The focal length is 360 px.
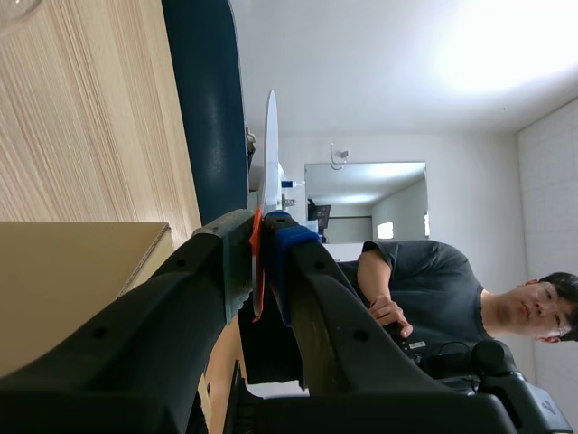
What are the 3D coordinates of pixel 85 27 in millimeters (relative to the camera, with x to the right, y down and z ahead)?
(-172, -154, 287)

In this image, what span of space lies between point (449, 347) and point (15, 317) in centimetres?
114.6

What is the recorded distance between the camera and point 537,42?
5.535 feet

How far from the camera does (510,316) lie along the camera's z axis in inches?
41.33

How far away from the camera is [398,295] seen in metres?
1.088

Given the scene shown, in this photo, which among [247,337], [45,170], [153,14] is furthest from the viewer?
[247,337]

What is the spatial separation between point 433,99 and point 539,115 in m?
0.851

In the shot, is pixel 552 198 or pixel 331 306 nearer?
pixel 331 306

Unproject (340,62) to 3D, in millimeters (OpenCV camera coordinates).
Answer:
(249, -825, 1912)

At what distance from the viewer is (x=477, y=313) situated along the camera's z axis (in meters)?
1.093

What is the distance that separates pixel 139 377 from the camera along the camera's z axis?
62 millimetres

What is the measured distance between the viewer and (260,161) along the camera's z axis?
288.1 centimetres

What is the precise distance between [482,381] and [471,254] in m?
2.063

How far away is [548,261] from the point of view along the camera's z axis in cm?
247.5

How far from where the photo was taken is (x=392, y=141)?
2.891m

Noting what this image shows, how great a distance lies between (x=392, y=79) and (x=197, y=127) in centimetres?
179.3

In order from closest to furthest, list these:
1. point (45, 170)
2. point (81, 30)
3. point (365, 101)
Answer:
point (45, 170) < point (81, 30) < point (365, 101)

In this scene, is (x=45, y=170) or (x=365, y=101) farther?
(x=365, y=101)

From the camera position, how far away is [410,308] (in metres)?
1.079

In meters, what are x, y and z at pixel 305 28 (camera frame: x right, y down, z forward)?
(0.055, -0.873, 1.644)

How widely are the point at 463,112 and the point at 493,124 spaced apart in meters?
0.374

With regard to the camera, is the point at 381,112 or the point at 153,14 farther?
the point at 381,112

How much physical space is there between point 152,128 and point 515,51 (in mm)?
2012
